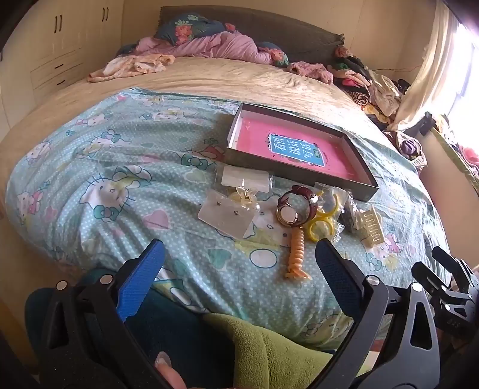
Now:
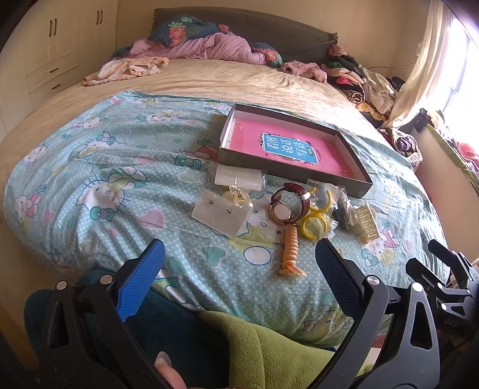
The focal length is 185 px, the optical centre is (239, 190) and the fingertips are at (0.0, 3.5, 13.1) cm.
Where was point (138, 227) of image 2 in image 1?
[143, 227]
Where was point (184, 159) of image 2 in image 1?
[191, 158]
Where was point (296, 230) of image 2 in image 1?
[302, 234]
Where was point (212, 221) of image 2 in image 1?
[218, 223]
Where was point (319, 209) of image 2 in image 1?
[326, 213]
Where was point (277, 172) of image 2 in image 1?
[284, 174]
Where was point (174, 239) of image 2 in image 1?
[179, 240]
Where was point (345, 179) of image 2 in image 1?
[351, 182]
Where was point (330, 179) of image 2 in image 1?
[336, 182]
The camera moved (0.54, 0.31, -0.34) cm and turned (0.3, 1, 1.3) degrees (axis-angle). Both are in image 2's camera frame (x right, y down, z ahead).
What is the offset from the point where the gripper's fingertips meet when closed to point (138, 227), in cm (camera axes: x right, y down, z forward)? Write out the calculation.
Match in image 1: (143, 227)
Lens distortion: too large to triangulate
Estimated depth ≈ 20.8 cm
Right of the camera ≈ -12.9 cm
Down from the camera ≈ 4.7 cm
From the fingertips = (right, down, depth) - fingertips = (-12.9, 4.7, 20.8) - (0.0, 3.5, 13.1) = (-12.9, 1.2, 7.7) cm
Would closing now pinch that exact spot? no
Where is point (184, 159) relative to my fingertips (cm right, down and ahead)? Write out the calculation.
Match in image 1: (191, 158)
Lens distortion: small
With the camera's turn undone = (191, 158) rotated by (-0.3, -1, -1.3) degrees = (187, 160)
Disparity in x = 187 - 184 = 3 px, too small to triangulate
Estimated depth ≈ 28.6 cm
Right of the camera ≈ -8.7 cm
Down from the camera ≈ -5.1 cm
From the fingertips = (right, down, depth) - fingertips = (-8.7, -5.1, 28.6) - (0.0, 3.5, 13.1) = (-8.7, -8.6, 15.5) cm
Would closing now pinch that exact spot? no
